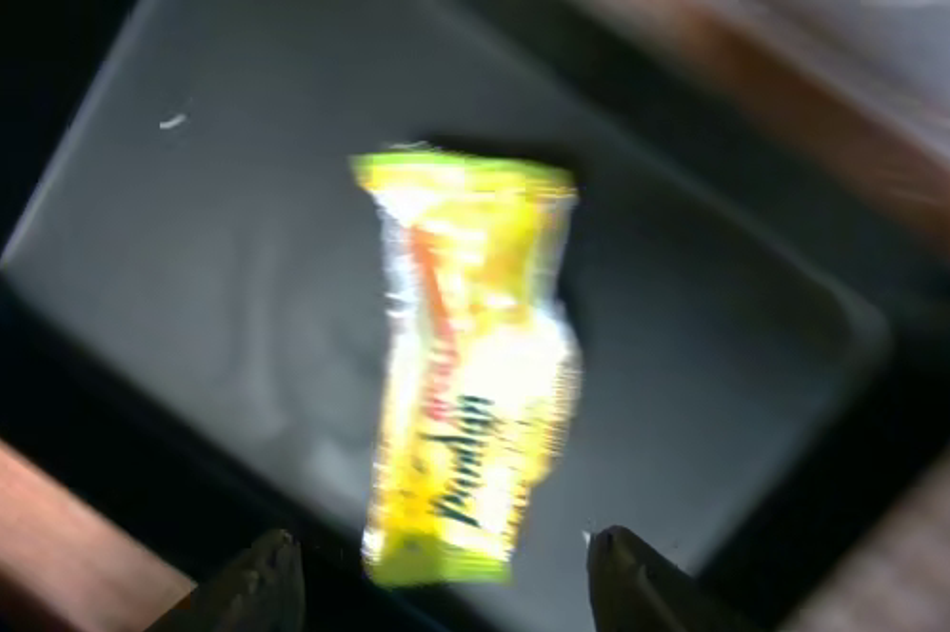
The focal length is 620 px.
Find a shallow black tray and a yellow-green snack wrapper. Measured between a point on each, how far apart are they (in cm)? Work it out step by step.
Shallow black tray: at (111, 248), depth ≈ 20.6 cm
Yellow-green snack wrapper: at (469, 389), depth ≈ 19.0 cm
Difference across the image ≈ 12.8 cm
Depth difference = 20.6 - 19.0 = 1.6 cm
Total distance = √(difference across the image² + depth difference²) = √(12.8² + 1.6²) = 12.9 cm
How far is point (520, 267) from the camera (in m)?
0.183
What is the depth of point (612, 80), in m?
0.178
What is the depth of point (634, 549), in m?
0.083
